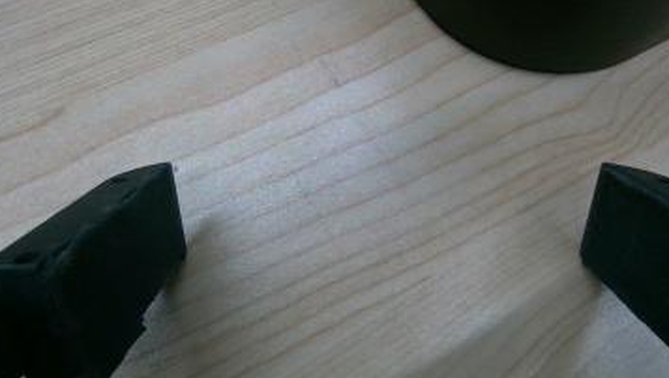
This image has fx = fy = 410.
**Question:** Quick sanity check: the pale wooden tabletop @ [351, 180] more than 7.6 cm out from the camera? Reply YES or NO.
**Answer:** YES

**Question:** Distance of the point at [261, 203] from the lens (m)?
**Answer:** I'd say 0.101 m.

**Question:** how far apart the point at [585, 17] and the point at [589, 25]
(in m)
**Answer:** Around 0.003 m.

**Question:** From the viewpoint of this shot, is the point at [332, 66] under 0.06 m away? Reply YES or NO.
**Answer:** NO

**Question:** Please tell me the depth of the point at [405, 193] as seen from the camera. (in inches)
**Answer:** 4.0 in.

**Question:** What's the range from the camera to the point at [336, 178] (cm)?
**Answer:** Looks like 10.3 cm.

